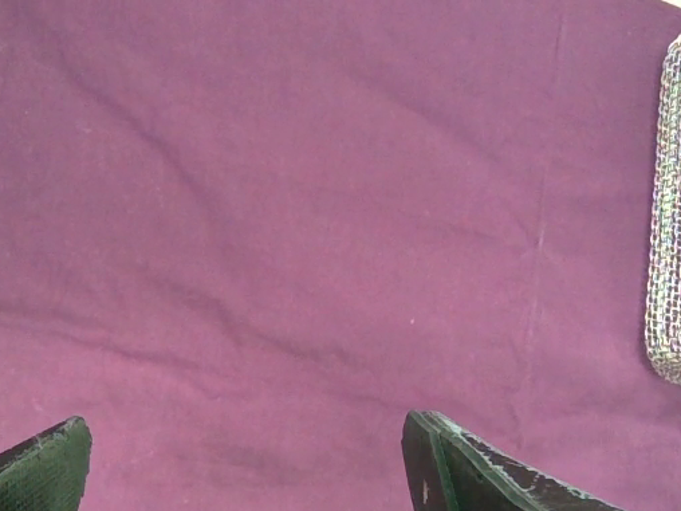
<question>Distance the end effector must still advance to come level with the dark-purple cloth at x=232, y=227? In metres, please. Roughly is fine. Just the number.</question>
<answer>0.16</answer>
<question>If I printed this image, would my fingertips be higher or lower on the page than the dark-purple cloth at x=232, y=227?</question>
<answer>lower</answer>
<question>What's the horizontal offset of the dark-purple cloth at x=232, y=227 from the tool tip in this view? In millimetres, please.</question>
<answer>left 20</answer>
